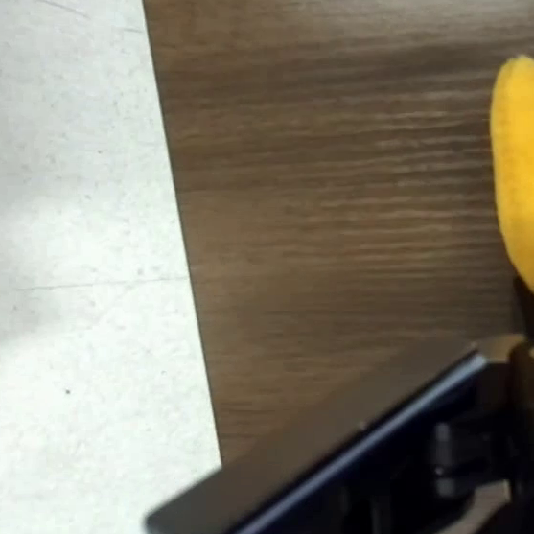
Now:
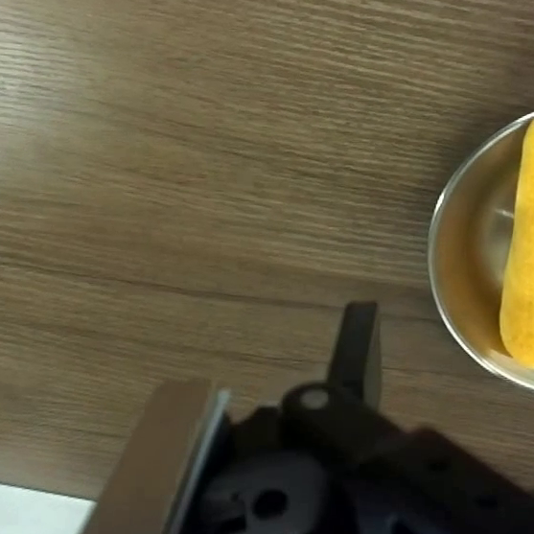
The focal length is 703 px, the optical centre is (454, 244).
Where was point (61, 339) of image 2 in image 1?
out of view
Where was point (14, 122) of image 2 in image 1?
hidden
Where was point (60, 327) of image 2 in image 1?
out of view
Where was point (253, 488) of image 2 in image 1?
on the gripper
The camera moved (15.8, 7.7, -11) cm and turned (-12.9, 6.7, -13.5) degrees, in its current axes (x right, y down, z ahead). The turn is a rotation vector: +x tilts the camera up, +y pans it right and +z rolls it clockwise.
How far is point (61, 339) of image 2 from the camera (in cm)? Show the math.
Same point in image 1: out of view, so can't triangulate
Depth: about 37.6 cm
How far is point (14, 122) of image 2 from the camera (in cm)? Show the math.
Same point in image 1: hidden, so can't triangulate
Depth: about 33.0 cm
